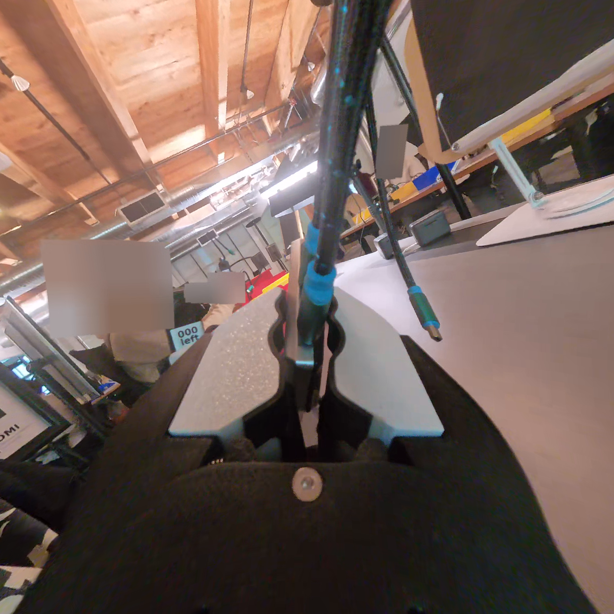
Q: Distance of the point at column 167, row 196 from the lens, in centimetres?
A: The point at column 167, row 196 has a depth from the camera of 437.0 centimetres.
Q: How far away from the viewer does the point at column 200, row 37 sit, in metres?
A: From the lens, the point at column 200, row 37 is about 2.868 metres away.
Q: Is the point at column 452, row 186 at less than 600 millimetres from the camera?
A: Nope.
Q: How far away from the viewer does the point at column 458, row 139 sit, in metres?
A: The camera sees the point at column 458, row 139 at a depth of 0.402 metres.
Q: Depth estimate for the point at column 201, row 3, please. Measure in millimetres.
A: In this image, the depth of the point at column 201, row 3 is roughly 2528 millimetres.
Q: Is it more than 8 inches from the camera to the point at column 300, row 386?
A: Nope.
